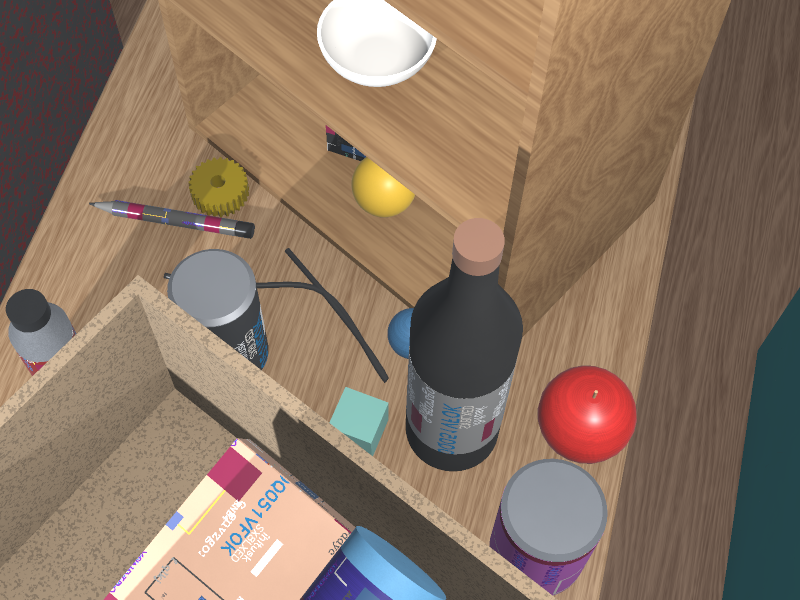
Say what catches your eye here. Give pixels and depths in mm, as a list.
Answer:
- bottle (462,354): 772 mm
- block (361,418): 930 mm

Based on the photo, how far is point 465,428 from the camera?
867mm

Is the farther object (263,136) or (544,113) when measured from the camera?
(263,136)

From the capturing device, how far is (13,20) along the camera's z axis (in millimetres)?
1349

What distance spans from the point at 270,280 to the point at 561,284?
24.9 cm

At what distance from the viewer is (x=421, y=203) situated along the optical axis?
3.459 ft

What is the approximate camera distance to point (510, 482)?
83.3 centimetres

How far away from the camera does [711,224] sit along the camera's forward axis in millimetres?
2068

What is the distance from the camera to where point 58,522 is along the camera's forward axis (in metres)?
0.92

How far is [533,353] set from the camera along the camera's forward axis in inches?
39.31

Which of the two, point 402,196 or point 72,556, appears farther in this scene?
point 402,196

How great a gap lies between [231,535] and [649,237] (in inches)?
19.06

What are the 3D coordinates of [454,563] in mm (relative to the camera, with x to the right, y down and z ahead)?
(36, 175, 791)

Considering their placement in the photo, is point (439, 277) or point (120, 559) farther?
point (439, 277)

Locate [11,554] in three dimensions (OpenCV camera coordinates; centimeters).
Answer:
(-29.6, 19.4, 90.8)

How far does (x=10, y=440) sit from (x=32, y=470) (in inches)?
2.33

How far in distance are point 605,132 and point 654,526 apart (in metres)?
1.14

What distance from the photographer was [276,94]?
1.11 m
